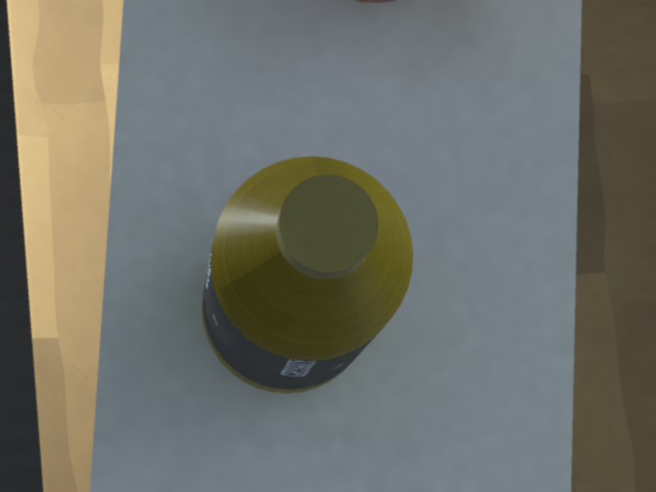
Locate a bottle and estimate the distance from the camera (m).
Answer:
(303, 273), 0.575 m

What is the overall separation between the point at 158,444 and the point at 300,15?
0.181 m

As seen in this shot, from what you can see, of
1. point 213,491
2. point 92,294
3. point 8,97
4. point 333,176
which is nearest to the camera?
point 333,176

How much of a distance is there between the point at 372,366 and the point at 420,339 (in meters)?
0.022

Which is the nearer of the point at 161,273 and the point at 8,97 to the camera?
the point at 161,273

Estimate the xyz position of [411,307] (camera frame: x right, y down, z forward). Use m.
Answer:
(0.033, 0.024, 0.746)

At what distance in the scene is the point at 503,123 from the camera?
2.502 feet

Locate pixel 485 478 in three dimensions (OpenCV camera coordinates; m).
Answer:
(0.061, 0.091, 0.736)

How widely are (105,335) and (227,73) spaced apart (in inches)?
4.57

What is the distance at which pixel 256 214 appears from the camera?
600 mm

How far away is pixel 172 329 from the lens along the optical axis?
735mm

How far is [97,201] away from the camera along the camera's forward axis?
142.6 cm

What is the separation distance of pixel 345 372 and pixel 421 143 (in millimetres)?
98

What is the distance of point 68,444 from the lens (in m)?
1.392

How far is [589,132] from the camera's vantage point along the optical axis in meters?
1.473

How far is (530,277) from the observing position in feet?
2.468

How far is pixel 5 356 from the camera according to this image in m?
2.107

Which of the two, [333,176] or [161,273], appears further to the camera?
[161,273]
